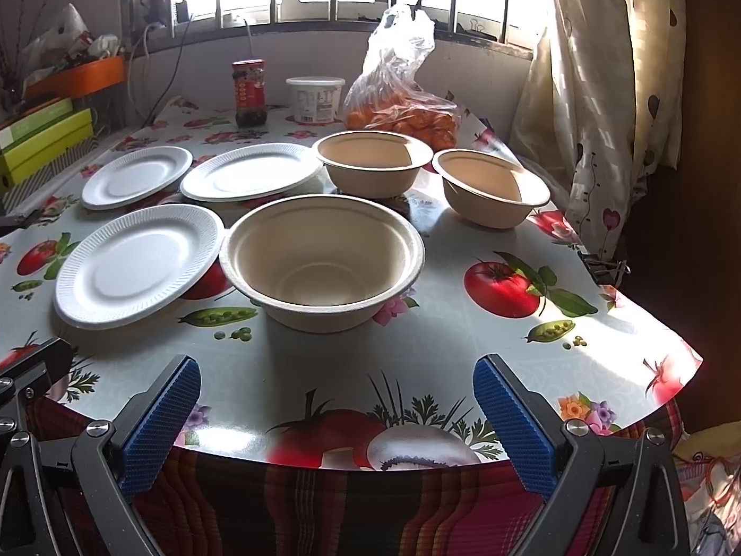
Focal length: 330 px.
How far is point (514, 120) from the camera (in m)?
0.681
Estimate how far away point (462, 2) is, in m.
0.584
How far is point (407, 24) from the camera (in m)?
0.404
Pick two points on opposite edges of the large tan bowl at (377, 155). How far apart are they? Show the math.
True span ≈ 9.8 cm
Edge pixels: (325, 164), (424, 164)
Span in the image = 424 − 325 = 99 px
